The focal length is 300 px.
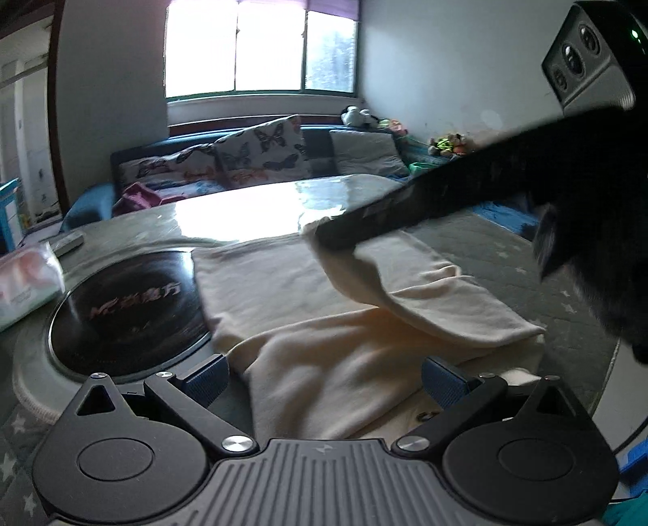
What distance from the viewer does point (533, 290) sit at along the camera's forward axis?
32.4cm

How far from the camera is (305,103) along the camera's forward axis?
2594 mm

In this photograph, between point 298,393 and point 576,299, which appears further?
point 576,299

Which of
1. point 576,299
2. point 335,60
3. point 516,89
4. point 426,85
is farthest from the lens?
point 335,60

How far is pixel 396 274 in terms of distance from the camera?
33.0 centimetres

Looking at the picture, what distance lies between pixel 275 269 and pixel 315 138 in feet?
6.687

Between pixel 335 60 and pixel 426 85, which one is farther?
pixel 335 60

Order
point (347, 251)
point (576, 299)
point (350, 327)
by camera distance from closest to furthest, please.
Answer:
point (347, 251)
point (350, 327)
point (576, 299)

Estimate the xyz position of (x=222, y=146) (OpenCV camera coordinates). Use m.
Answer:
(-0.645, -0.865, 1.665)

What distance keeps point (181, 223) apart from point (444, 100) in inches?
99.75

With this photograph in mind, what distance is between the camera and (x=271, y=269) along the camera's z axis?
1.080ft

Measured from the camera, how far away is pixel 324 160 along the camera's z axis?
7.067 feet

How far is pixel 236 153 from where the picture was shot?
1.721 m

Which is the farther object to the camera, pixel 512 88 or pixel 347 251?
pixel 512 88

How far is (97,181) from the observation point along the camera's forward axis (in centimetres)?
144.4

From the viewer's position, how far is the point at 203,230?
0.433 metres

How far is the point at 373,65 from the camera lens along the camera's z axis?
8.371ft

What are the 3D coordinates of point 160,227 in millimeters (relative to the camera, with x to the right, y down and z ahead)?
(-274, -96, 443)

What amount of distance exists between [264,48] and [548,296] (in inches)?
120.52

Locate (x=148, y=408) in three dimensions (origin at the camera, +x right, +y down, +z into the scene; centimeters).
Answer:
(-5.5, 3.9, 7.6)

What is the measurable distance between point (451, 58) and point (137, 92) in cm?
239.7

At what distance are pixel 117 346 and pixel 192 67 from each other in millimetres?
2810

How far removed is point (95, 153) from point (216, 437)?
2.115 metres
